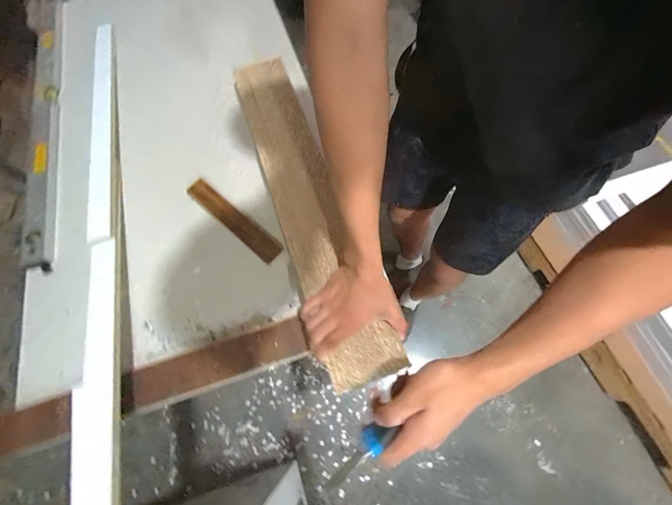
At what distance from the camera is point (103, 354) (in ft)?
1.729

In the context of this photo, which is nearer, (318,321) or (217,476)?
(318,321)

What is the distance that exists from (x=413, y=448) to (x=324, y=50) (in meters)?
0.427

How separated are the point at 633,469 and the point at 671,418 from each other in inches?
9.37

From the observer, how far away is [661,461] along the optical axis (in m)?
1.035

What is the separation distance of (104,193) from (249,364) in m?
0.483

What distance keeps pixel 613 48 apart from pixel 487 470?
1314 millimetres

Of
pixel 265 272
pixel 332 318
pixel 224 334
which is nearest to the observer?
pixel 332 318

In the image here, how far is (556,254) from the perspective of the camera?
1161 mm

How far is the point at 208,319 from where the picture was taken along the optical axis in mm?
565

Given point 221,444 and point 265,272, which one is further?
point 221,444

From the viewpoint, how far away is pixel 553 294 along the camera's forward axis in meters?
0.321

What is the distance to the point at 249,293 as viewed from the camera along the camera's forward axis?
0.585 meters

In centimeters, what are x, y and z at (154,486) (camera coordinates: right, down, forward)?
(-67.8, 87.5, 112.5)

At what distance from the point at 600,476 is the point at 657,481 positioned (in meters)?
0.174

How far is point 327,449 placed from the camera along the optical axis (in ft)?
3.781

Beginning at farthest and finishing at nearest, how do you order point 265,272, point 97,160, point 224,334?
point 97,160, point 265,272, point 224,334

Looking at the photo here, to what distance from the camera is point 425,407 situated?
1.007 ft

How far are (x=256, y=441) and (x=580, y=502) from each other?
1184mm

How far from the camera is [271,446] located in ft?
3.820

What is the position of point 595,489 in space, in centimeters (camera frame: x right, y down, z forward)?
(91.3, 83.6, 105.9)

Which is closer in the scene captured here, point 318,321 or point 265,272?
point 318,321

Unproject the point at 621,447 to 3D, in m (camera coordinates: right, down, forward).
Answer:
(1.018, 0.694, 1.071)
